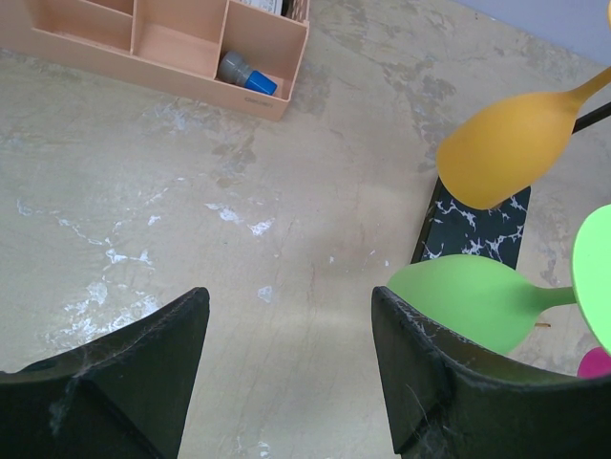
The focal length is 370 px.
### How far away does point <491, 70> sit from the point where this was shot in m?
I'd estimate 0.61m.

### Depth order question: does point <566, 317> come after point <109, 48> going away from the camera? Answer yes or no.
Yes

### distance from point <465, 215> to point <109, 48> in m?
Close to 0.45m.

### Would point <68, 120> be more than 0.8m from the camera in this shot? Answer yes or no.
No

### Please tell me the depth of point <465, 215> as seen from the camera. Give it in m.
The camera is 0.48m from point <465, 215>.

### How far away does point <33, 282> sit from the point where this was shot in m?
Close to 0.32m.

